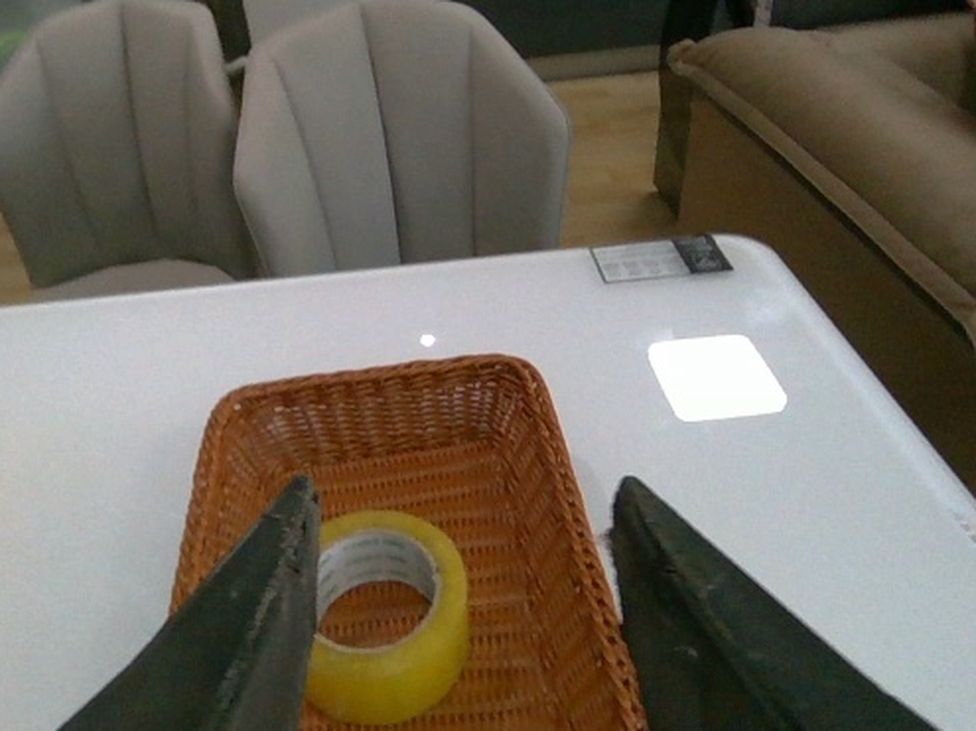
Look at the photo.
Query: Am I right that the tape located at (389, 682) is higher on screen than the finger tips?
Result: Nope
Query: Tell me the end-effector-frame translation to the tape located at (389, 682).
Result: 1.4 centimeters to the left / 29.3 centimeters down / 18.0 centimeters forward
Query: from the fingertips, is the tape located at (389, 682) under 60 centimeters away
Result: Yep
